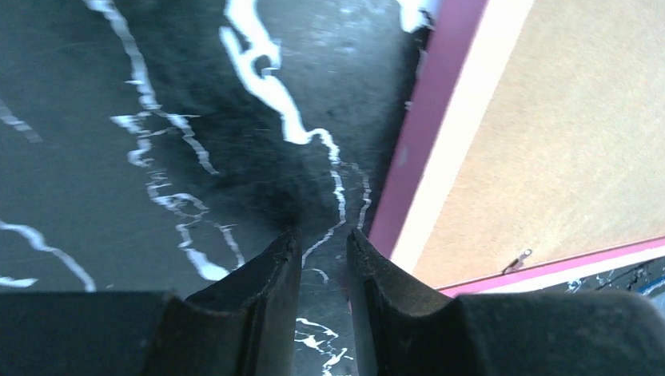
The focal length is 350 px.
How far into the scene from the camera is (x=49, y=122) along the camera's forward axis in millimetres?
91

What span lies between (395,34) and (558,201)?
15.7 centimetres

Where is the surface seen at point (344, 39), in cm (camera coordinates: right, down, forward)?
(0.4, -4.6, 10.7)

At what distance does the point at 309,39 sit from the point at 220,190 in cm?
6.0

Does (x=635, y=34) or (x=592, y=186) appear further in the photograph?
(x=592, y=186)

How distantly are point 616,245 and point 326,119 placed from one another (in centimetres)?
28.7

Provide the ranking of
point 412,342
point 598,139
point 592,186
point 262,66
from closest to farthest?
point 412,342
point 262,66
point 598,139
point 592,186

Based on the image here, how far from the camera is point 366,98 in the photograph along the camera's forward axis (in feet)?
0.40

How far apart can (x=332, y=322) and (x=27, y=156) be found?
170mm

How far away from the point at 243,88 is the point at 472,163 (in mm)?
105

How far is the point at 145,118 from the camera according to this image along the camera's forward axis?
0.10m

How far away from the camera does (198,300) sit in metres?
0.07

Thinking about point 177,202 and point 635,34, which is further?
point 635,34

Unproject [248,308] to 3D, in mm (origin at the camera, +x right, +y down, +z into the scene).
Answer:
(-15, 22, 61)

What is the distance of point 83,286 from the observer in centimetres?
12.8

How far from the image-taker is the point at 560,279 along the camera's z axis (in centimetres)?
26.4

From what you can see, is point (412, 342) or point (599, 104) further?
point (599, 104)

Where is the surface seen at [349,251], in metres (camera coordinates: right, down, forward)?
(0.007, 0.024, 0.132)

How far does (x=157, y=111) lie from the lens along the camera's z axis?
0.10m

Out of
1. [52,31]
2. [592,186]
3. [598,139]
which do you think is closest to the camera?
[52,31]

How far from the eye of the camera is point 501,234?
0.20 m

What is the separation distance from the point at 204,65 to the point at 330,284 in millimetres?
127

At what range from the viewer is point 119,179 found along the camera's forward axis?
108mm
